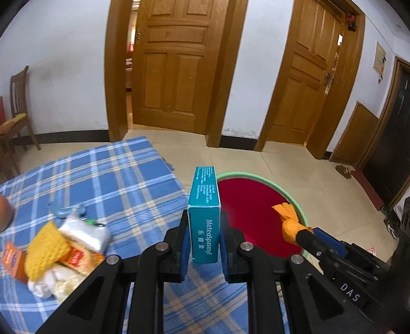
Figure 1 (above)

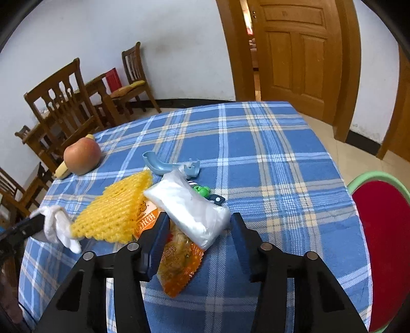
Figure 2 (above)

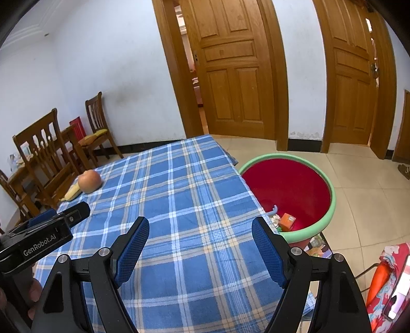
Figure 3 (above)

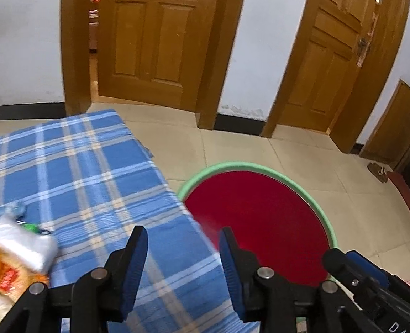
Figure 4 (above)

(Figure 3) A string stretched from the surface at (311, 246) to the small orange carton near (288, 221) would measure 13 cm.
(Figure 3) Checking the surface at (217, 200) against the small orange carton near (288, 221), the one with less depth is the surface at (217, 200).
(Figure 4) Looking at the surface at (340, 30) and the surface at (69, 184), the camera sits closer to the surface at (69, 184).
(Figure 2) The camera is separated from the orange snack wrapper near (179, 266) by 11 cm.
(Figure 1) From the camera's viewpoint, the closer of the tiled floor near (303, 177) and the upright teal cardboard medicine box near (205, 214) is the upright teal cardboard medicine box.
